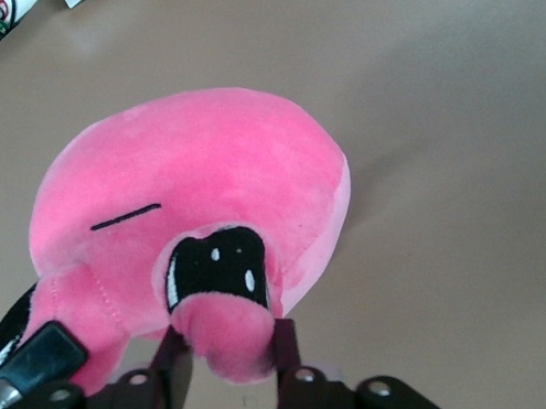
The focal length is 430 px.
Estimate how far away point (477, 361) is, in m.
0.567
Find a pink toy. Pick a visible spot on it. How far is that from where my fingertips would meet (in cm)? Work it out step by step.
Where the fingertips would meet: pixel (231, 341), depth ≈ 16.4 cm
Pink toy: pixel (189, 214), depth ≈ 19.2 cm
Ahead = object depth − fingertip depth = 19.2 − 16.4 = 2.8 cm
Right of the fingertips ≈ -2.1 cm
Down from the fingertips ≈ -4.7 cm
Total distance = √(ahead² + right² + down²) = √(2.8² + (-2.1)² + (-4.7)²) = 5.9 cm
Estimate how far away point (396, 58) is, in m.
0.523
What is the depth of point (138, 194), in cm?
19.7
